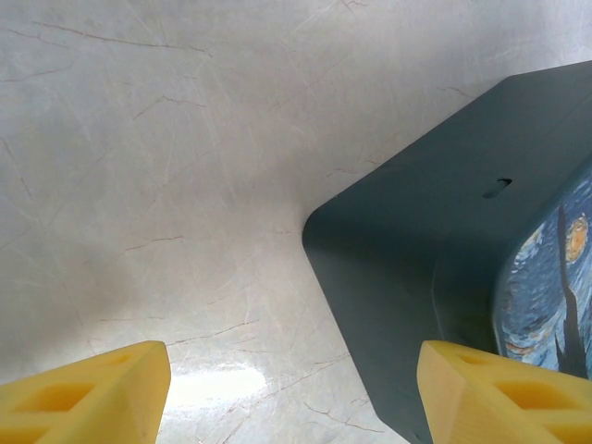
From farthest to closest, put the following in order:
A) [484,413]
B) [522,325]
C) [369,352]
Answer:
[369,352] → [522,325] → [484,413]

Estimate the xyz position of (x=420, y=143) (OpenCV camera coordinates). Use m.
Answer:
(0.057, -0.035, 0.158)

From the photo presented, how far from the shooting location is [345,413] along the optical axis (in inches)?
6.57

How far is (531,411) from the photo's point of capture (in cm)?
6.0

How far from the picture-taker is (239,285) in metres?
0.13

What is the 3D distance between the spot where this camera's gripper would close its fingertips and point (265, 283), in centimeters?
4.3

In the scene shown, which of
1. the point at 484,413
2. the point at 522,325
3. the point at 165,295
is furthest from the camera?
the point at 165,295

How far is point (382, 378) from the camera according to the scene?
0.14 meters

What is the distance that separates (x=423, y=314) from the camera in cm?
9.6

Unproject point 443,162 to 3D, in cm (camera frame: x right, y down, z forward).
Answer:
(5.4, -2.2, 12.9)

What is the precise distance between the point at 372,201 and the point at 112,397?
93 millimetres

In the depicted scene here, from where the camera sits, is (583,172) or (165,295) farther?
(165,295)

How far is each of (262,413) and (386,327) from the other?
6.3 centimetres

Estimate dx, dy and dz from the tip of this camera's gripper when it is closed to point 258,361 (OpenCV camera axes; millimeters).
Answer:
(-13, 17, 43)

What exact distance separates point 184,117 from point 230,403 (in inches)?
3.98

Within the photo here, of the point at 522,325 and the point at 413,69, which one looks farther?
the point at 413,69

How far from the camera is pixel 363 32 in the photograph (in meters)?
0.14

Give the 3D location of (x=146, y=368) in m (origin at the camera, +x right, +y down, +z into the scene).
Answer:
(-0.032, 0.032, 0.080)

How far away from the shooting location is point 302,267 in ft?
0.46

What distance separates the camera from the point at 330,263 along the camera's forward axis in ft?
0.41

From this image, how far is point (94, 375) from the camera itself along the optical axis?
0.07m

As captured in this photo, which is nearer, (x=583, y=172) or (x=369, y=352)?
(x=583, y=172)

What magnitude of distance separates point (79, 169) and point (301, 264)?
81 mm

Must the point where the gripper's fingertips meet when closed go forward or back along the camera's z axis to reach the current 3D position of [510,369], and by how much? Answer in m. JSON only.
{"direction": "back", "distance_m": 0.020}

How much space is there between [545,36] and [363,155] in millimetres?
164

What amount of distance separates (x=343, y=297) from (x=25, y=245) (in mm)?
99

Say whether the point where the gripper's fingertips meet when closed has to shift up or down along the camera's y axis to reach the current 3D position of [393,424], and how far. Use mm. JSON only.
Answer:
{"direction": "down", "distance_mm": 55}
